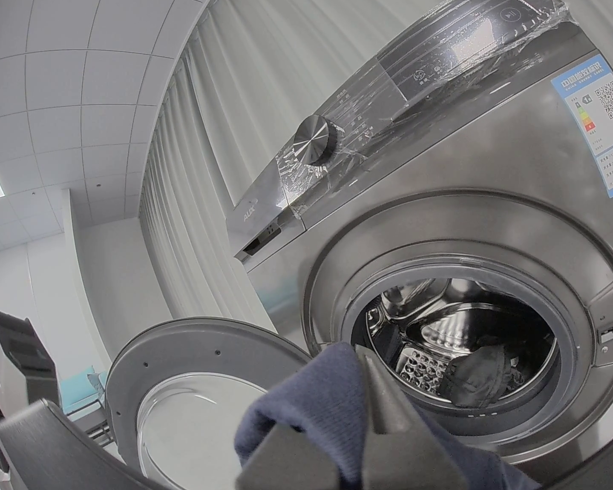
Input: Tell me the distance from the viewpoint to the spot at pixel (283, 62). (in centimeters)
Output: Estimated at 87.1 cm.
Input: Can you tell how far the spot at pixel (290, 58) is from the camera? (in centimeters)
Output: Somewhere near 84.2 cm.
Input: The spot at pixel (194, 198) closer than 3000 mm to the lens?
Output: Yep
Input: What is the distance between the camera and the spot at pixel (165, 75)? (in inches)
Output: Depth: 66.3 in.
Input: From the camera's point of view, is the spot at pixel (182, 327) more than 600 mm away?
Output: Nope
